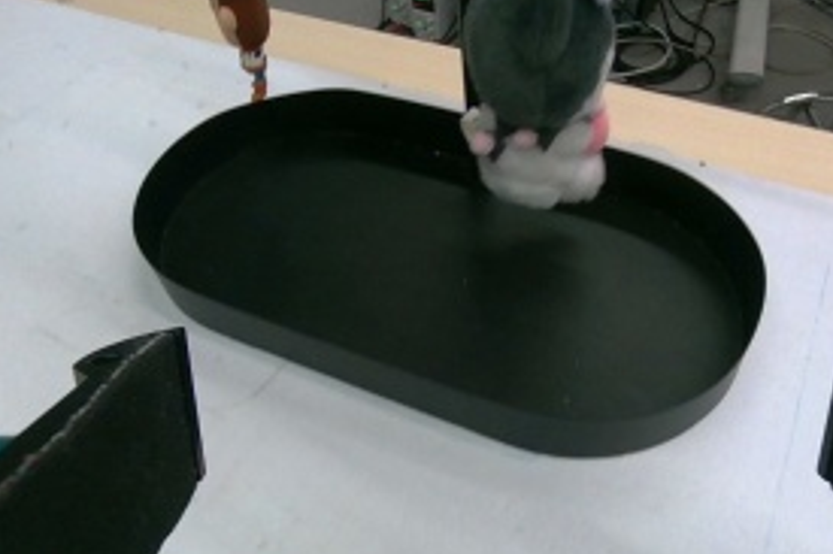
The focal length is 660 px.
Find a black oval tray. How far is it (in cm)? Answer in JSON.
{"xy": [255, 328], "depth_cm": 28.2}
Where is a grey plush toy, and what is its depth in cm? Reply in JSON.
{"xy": [540, 77], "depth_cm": 23.7}
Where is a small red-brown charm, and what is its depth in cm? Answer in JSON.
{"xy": [228, 4], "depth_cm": 27.9}
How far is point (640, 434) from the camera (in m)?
0.240
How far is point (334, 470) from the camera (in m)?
0.258
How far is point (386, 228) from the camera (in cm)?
33.9
